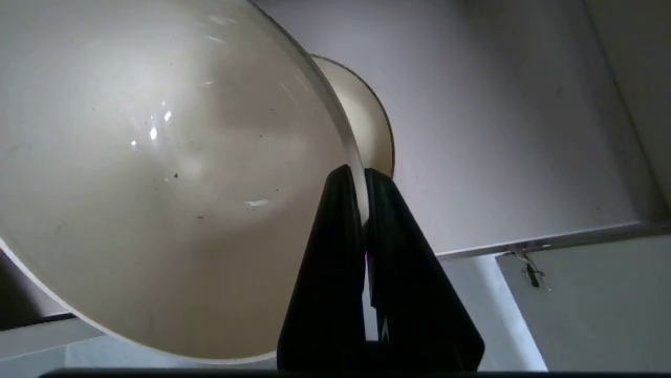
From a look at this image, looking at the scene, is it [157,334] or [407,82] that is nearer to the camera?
[157,334]

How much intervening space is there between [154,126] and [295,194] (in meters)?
0.075

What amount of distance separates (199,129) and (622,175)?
0.235m

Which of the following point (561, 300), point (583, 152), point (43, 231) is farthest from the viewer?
point (561, 300)

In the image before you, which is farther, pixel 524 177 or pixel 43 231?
pixel 524 177

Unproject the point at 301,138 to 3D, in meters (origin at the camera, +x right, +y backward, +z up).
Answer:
(-0.014, -0.150, 0.022)

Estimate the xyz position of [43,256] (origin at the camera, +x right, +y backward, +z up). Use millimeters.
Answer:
(-122, -142, -29)

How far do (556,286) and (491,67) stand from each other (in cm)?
22.5

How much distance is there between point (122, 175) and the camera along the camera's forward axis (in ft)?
0.538

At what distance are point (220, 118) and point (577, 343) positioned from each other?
37.7 cm

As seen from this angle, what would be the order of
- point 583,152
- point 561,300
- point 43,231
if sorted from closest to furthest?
point 43,231 < point 583,152 < point 561,300

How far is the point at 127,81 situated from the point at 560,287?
0.368 meters

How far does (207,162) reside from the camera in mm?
172

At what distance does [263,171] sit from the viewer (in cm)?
16.8

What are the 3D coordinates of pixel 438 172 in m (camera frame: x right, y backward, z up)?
(0.066, -0.216, 0.009)

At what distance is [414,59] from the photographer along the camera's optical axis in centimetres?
23.3

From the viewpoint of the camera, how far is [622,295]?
239 mm

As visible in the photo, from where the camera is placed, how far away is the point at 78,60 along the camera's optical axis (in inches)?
5.22

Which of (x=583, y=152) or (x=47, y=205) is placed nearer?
(x=47, y=205)

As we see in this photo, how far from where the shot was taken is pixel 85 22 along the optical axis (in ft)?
0.406

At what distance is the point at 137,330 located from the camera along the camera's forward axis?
0.148m

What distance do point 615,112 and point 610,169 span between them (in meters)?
0.034

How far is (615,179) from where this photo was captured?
19.6 centimetres
